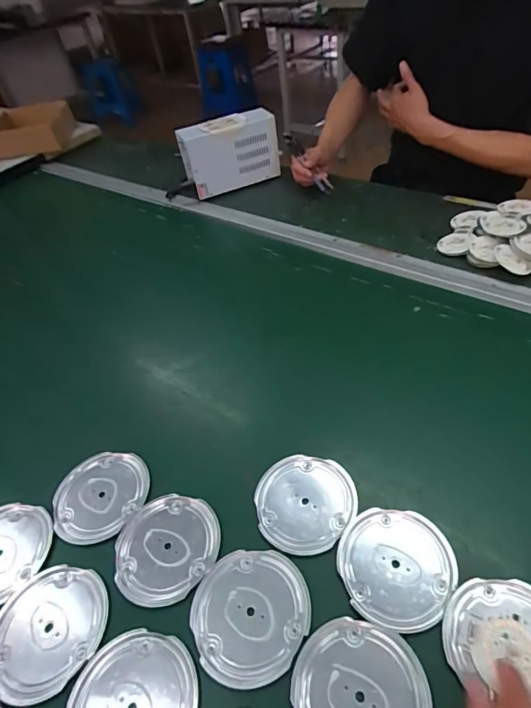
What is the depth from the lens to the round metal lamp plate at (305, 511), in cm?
44.5
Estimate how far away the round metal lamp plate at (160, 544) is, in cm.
42.8
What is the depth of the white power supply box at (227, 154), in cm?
93.7
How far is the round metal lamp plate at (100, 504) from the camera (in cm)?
47.5
